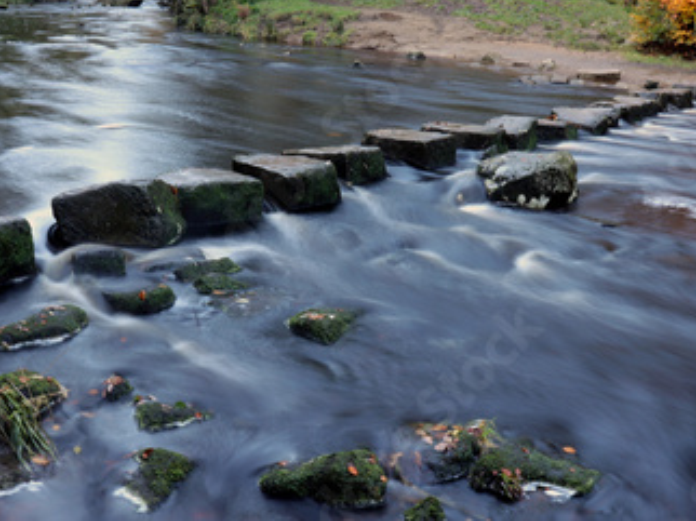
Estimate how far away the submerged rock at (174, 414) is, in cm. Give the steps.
Edge pixels: (134, 414), (206, 415)
Real span ≈ 37.4 cm
Span in the image = √((206 − 134)² + (415 − 414)²) = 72 px
Focal length ≈ 690 px
Depth = focal length × real span ÷ span in the image = 690 × 37.4 ÷ 72 = 358.4 cm
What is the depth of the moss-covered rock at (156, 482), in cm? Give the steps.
Edge pixels: (193, 460), (147, 508)
Real span ≈ 30.0 cm
Span in the image = √((193 − 147)² + (508 − 460)²) = 66 px
Depth = focal length × real span ÷ span in the image = 690 × 30.0 ÷ 66 = 313.6 cm
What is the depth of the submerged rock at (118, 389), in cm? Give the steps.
Edge pixels: (100, 391), (133, 391)
Real span ≈ 17.7 cm
Span in the image = 133 − 100 = 33 px
Depth = focal length × real span ÷ span in the image = 690 × 17.7 ÷ 33 = 370.1 cm
